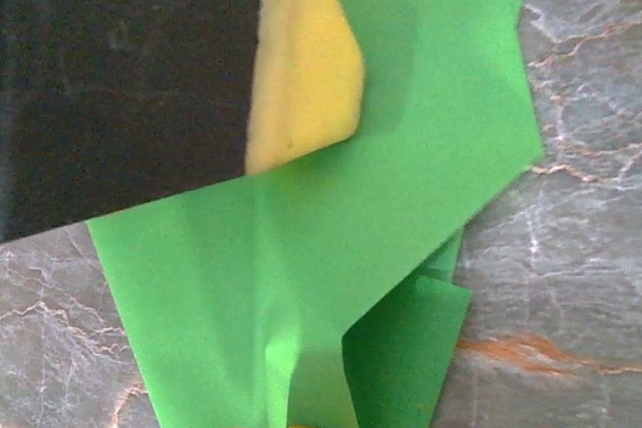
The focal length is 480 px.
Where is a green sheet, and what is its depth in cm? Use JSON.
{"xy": [242, 279], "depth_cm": 10.7}
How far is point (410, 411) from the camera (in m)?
0.09
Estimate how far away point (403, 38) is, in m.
0.09
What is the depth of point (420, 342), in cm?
8.6
